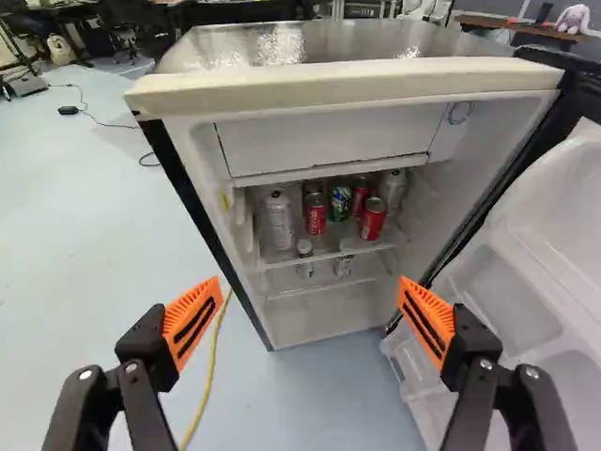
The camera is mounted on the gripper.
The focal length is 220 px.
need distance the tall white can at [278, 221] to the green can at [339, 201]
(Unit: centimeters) Roughly 17.1 centimeters
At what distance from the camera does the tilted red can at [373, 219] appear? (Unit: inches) Roughly 20.6 inches
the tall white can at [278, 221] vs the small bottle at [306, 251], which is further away The small bottle
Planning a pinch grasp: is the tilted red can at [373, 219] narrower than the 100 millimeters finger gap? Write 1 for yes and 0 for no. 1
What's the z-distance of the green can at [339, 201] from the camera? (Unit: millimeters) Roughly 560 millimeters
